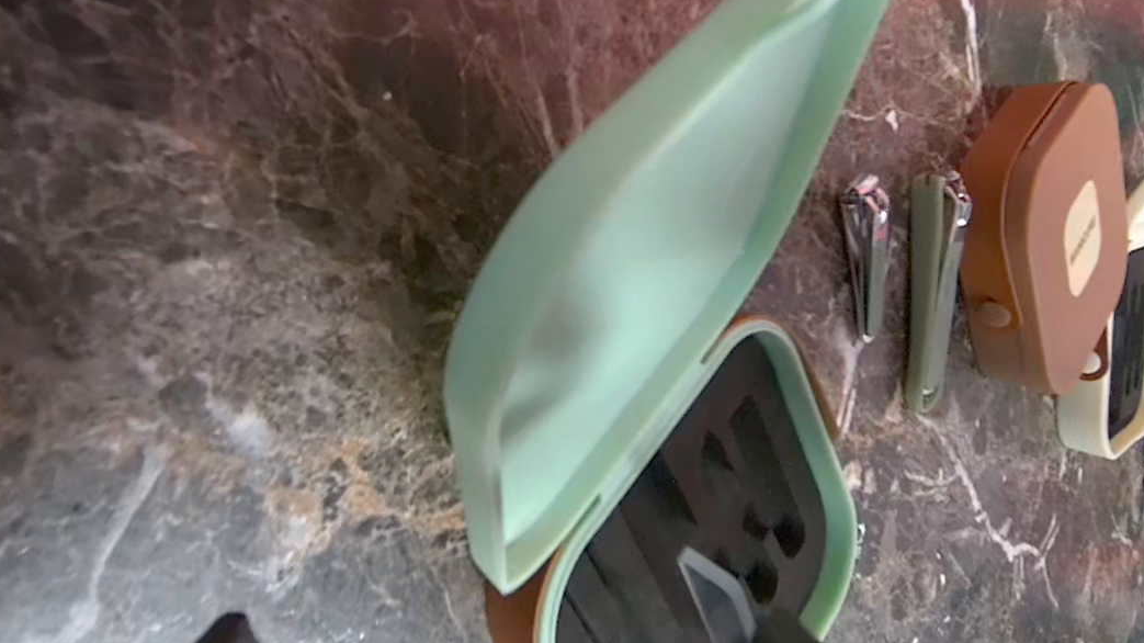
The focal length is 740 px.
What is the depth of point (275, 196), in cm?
13.7
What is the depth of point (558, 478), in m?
0.156
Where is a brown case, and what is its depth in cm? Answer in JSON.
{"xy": [1046, 252], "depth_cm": 29.3}
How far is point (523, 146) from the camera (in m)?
0.171
